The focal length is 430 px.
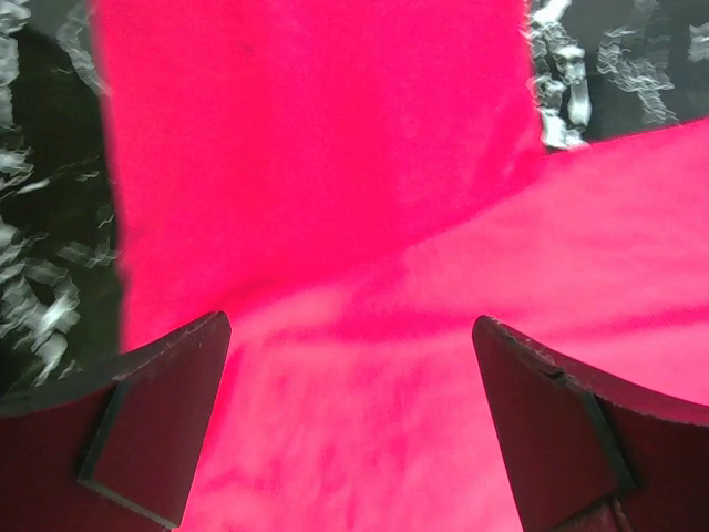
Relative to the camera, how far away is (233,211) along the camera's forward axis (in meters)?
0.211

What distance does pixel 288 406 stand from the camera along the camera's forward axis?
24.0 cm

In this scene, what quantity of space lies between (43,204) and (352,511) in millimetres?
238

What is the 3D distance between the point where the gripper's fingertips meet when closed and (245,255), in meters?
0.090

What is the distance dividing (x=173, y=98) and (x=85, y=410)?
6.48 inches

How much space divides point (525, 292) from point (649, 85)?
0.392 ft

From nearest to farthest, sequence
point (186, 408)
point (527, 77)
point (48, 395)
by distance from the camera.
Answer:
point (48, 395) < point (186, 408) < point (527, 77)

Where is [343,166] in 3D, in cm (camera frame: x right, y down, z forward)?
(-0.6, -5.0, 21.0)

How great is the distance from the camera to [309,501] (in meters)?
0.257

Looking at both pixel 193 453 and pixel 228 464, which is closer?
pixel 193 453

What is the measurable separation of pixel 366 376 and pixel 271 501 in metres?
0.098

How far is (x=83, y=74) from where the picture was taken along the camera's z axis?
7.49 inches

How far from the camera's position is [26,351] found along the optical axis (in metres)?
0.219

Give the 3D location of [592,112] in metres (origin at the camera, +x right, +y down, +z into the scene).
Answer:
(0.118, -0.079, 0.215)

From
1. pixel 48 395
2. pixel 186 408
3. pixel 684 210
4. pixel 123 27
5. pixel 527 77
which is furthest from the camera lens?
pixel 684 210

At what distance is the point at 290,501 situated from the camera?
0.256 m

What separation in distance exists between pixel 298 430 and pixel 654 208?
23.0 cm

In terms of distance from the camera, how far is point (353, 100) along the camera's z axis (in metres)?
0.203

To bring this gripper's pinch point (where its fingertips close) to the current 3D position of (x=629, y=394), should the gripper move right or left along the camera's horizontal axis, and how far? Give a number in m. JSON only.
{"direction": "right", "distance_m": 0.054}

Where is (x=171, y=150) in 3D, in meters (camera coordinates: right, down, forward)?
(-0.087, -0.056, 0.201)

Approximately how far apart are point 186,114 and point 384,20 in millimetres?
101

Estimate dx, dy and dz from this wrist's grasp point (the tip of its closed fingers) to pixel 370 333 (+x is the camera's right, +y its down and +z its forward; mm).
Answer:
(10, 14, 81)

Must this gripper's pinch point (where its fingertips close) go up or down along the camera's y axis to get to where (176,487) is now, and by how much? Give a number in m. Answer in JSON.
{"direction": "down", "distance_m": 0.036}

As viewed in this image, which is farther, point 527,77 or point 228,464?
point 228,464

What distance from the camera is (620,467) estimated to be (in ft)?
0.223

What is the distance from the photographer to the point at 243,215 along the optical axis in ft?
0.694

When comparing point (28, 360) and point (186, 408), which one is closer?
point (186, 408)
